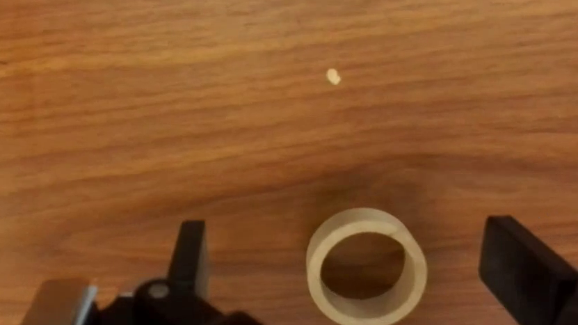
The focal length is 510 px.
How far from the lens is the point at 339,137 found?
182mm

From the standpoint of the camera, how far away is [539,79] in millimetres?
177

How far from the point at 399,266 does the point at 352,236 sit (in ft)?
0.069

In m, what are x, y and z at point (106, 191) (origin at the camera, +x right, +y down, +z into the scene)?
(-0.068, 0.011, 0.186)

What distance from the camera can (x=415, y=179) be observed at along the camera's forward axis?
184 mm

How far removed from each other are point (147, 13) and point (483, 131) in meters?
0.123

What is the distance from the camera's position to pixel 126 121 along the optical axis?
181 millimetres

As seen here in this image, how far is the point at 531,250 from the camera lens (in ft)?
0.451

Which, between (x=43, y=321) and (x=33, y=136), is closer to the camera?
(x=43, y=321)

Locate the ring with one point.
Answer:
(366,319)

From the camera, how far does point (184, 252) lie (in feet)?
0.429

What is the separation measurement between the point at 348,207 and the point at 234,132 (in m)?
0.049

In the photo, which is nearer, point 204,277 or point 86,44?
point 204,277

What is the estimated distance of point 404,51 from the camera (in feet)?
0.578

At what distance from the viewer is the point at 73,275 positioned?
0.629ft

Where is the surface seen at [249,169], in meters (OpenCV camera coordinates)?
(-0.014, 0.003, 0.184)

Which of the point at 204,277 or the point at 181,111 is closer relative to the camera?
the point at 204,277

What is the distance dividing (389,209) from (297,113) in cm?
4.8
